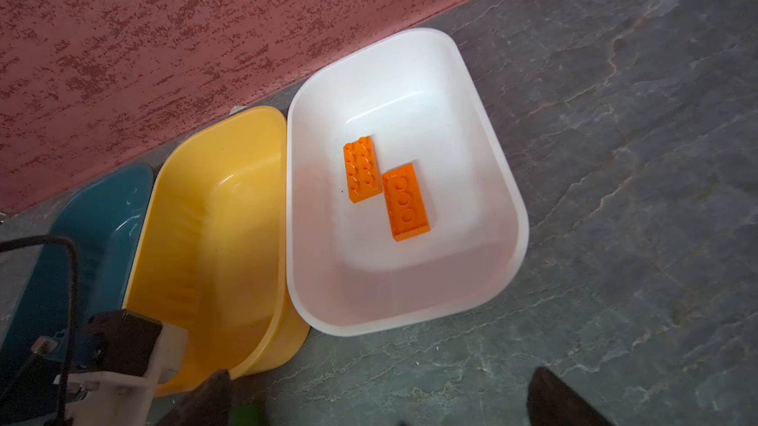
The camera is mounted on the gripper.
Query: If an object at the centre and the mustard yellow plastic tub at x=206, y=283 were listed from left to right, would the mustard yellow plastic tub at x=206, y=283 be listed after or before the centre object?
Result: before
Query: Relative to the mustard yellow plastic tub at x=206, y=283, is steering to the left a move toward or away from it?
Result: toward
